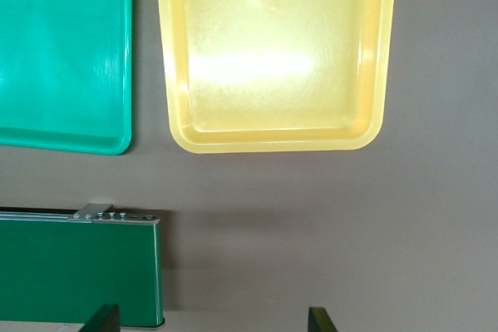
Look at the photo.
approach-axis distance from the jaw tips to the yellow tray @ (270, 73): 26.7 cm
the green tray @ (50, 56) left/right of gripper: Left
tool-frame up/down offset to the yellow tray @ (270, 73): 18.8 cm up
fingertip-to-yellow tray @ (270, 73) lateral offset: 5.4 cm to the right
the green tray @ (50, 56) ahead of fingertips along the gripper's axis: 27.4 cm
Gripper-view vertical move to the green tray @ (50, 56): Up
